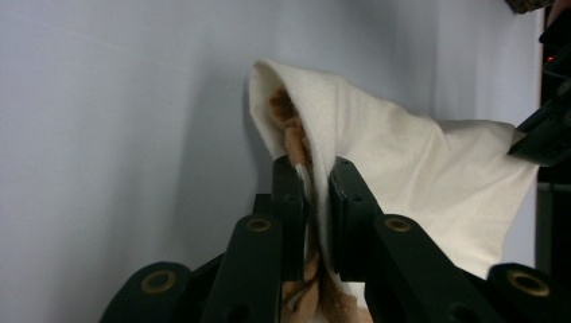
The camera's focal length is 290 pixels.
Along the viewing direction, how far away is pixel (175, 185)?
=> 10.4 cm
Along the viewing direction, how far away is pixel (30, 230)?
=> 8.1 cm
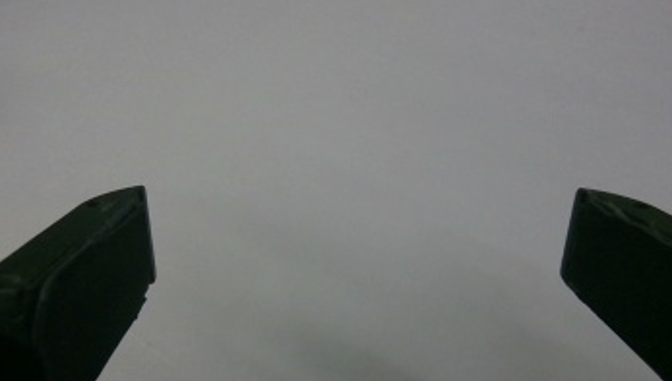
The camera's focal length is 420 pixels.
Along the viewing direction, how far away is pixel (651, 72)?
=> 22.3 cm
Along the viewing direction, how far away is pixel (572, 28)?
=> 25.0 cm
